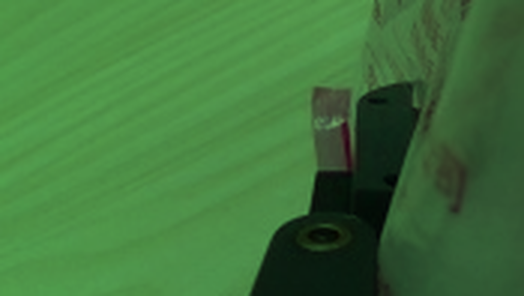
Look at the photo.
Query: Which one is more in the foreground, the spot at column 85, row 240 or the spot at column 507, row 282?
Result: the spot at column 507, row 282
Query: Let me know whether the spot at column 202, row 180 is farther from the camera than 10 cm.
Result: yes
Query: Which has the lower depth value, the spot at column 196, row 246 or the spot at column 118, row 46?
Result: the spot at column 196, row 246
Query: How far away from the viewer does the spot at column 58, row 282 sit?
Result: ~17.3 cm
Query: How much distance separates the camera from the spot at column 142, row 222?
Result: ~18.0 cm
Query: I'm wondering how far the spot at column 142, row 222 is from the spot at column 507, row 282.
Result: ~13.3 cm
